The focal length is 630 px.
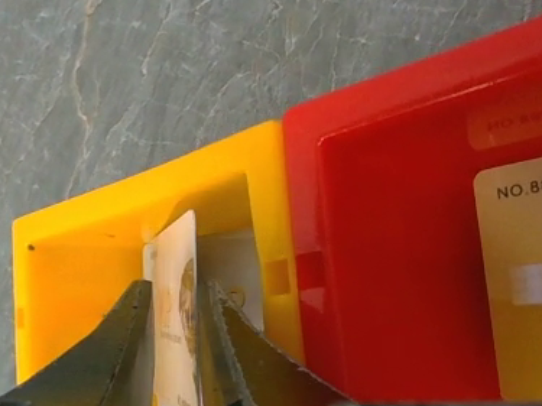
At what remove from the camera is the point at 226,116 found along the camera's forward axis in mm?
257

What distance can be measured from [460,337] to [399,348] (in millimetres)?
24

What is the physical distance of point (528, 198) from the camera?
0.146 metres

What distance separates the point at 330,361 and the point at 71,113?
256 millimetres

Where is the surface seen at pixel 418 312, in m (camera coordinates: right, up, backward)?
(0.031, -0.024, -0.141)

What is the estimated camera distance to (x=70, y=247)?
21.0cm

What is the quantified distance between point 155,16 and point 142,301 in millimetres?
204

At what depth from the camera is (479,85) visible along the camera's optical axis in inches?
4.29

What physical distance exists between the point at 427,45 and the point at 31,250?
0.471 feet

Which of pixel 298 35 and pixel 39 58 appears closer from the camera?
pixel 298 35

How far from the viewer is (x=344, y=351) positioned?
0.122 meters

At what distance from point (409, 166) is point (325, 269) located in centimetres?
3.3

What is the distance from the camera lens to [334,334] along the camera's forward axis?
12.2cm

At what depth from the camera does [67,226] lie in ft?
0.611

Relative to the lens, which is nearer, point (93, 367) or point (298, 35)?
point (93, 367)

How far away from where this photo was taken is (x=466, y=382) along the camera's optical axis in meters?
0.149

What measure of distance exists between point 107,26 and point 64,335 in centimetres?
17.9

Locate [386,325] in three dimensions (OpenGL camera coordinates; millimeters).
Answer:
(23, -25, -132)

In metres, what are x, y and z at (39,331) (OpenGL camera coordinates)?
(-0.077, -0.043, -0.197)

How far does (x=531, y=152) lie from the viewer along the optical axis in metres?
0.146

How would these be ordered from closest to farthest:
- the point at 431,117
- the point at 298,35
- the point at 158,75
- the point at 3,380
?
the point at 431,117 < the point at 298,35 < the point at 158,75 < the point at 3,380

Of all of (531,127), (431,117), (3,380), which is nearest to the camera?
(431,117)

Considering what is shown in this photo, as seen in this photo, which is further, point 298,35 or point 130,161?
point 130,161
